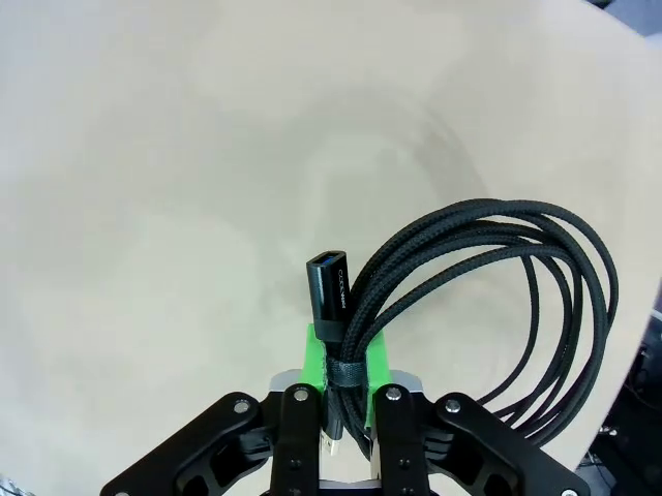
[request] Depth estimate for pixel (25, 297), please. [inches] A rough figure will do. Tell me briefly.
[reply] The camera is separated from pixel (25, 297) by 9 inches.
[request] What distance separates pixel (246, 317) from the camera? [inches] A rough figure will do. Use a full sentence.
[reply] From the look of it, pixel (246, 317) is 9 inches from the camera.
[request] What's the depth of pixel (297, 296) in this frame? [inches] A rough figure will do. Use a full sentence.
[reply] From the viewpoint of this photo, pixel (297, 296) is 9 inches away.
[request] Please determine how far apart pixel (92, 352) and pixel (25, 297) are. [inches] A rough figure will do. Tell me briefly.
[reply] Pixel (92, 352) and pixel (25, 297) are 3 inches apart.
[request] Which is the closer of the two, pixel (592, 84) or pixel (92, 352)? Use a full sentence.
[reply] Of pixel (592, 84) and pixel (92, 352), the one in front from the camera's view is pixel (592, 84).
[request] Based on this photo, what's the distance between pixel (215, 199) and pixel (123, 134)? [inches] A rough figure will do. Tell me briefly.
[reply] distance from pixel (215, 199) to pixel (123, 134) is roughly 3 inches
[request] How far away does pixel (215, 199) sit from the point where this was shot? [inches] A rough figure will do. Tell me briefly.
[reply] Pixel (215, 199) is at a depth of 8 inches.
